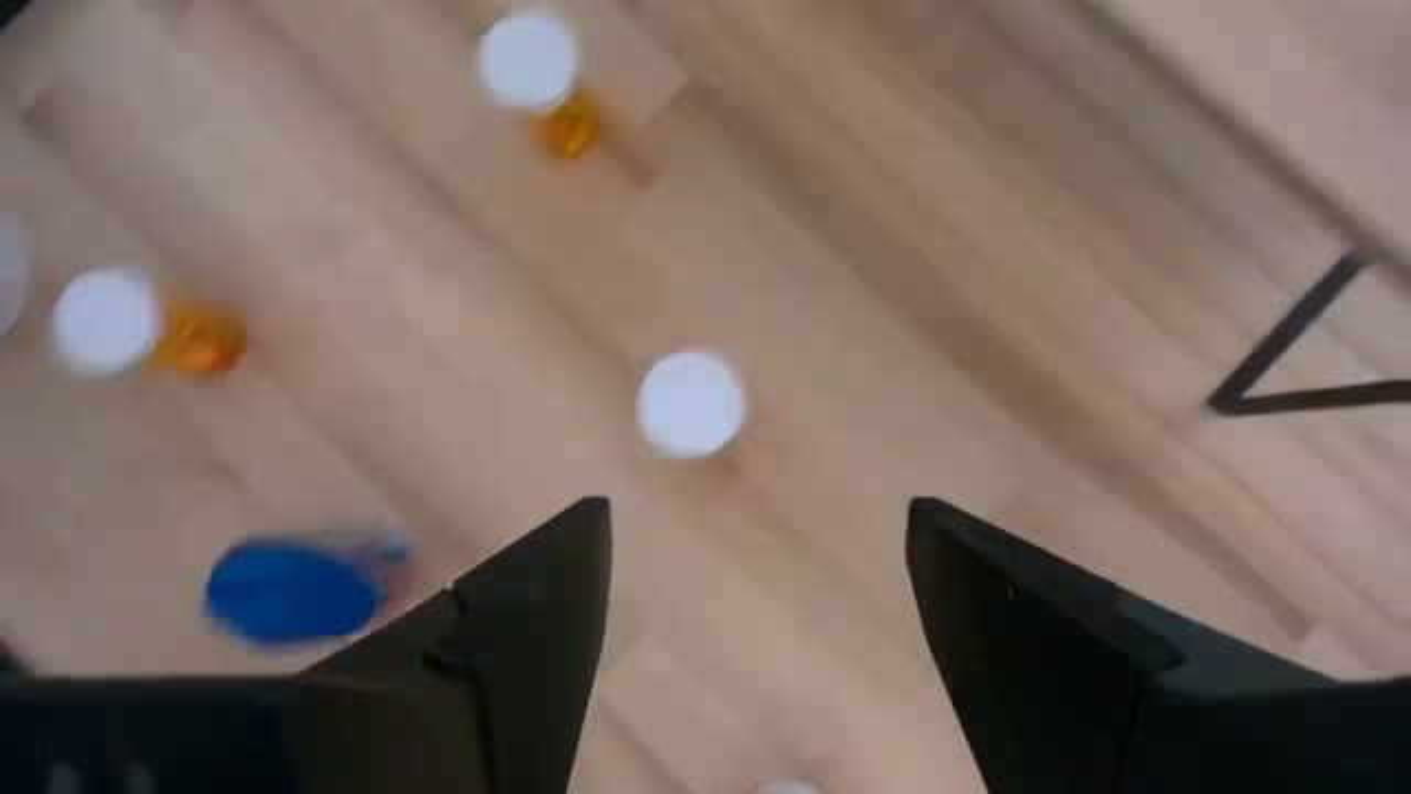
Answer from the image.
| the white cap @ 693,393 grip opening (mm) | 45 |
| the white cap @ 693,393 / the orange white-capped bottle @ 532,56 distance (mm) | 167 |
